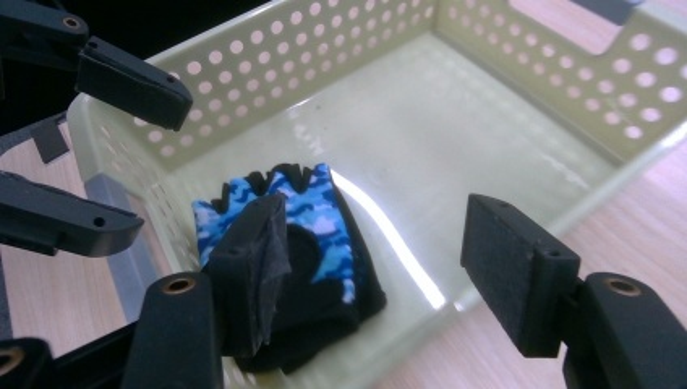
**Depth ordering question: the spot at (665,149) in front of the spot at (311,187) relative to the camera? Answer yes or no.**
yes

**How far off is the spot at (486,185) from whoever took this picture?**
238 mm

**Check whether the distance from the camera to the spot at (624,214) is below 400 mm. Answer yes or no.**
yes

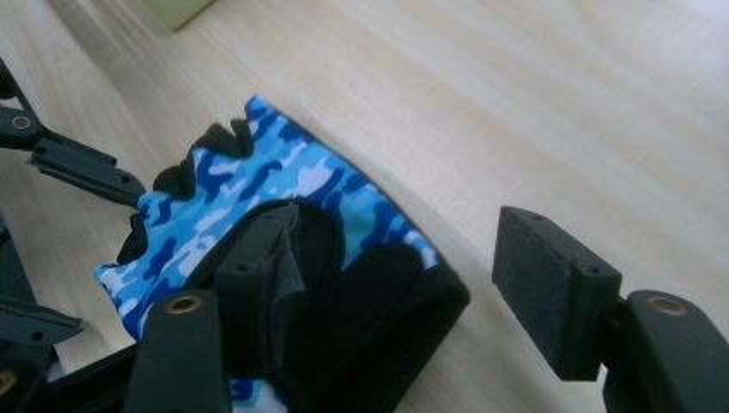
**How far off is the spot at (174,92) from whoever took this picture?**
190 mm

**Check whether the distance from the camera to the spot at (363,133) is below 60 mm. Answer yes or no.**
no

